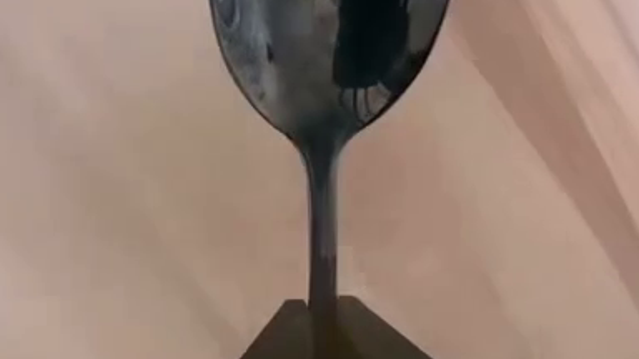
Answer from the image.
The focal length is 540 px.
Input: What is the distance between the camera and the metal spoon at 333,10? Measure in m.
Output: About 0.091 m from the camera.
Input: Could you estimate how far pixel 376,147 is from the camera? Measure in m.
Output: About 0.180 m.
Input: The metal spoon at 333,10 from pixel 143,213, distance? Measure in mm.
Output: About 102 mm, straight-line.
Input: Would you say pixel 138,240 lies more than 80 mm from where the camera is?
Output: Yes.
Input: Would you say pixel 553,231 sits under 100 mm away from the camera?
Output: No.
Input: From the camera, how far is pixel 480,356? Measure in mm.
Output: 196 mm, roughly.
